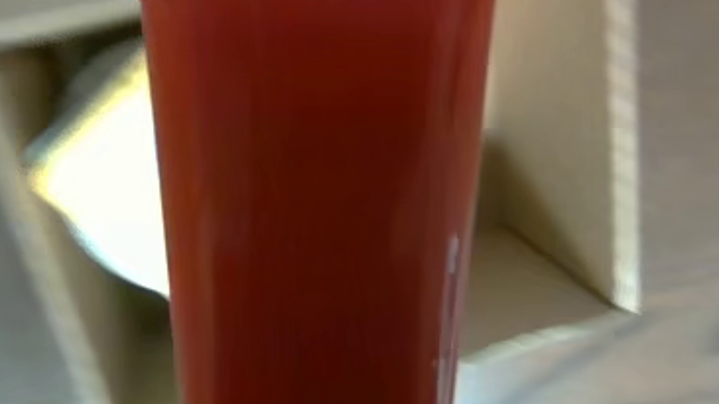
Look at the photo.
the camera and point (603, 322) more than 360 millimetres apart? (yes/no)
No.
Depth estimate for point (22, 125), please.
191 millimetres.
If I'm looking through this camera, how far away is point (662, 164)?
339 millimetres.
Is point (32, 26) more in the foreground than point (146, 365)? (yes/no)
Yes.
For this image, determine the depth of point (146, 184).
190 millimetres.
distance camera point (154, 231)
196 millimetres.
